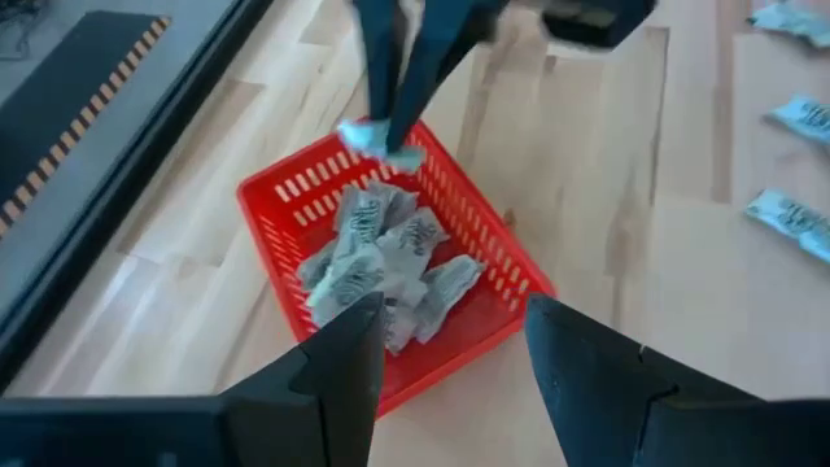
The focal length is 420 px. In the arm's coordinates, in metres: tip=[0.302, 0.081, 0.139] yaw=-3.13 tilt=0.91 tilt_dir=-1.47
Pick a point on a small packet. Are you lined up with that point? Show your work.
Small packet: at (787, 215)
Spot straight below the gripper: (470, 404)
Gap right in the image ≈ 0.185 m
Gap up in the image ≈ 0.091 m
Image right, in the arm's axes = (cos(yaw), sin(yaw)) = (cos(-3.13), sin(-3.13)) = (-1.000, -0.012)
Image up, in the arm's axes = (-sin(yaw), cos(yaw)) = (0.012, -1.000)
Move = gap right × image right + gap up × image up = 0.185 × (-1.000, -0.012) + 0.091 × (0.012, -1.000) = (-0.184, -0.093) m
Goal = tip + move = (0.302, 0.081) + (-0.184, -0.093) = (0.118, -0.012) m
Distance to move = √((-0.184)² + (-0.093)²) = 0.206 m
Lined up (within 0.02 m)? 0.206 ≥ 0.02, so no
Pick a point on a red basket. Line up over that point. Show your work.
Red basket: at (289, 195)
Spot straight below the gripper: (470, 404)
Gap right in the image ≈ -0.102 m
Gap up in the image ≈ 0.116 m
Image right, in the arm's axes = (cos(yaw), sin(yaw)) = (cos(-3.13), sin(-3.13)) = (-1.000, -0.012)
Image up, in the arm's axes = (-sin(yaw), cos(yaw)) = (0.012, -1.000)
Move = gap right × image right + gap up × image up = -0.102 × (-1.000, -0.012) + 0.116 × (0.012, -1.000) = (0.103, -0.115) m
Goal = tip + move = (0.302, 0.081) + (0.103, -0.115) = (0.405, -0.034) m
Distance to move = √(0.103² + (-0.115)²) = 0.154 m
Lined up before moving (within 0.02 m)? 0.154 ≥ 0.02, so no
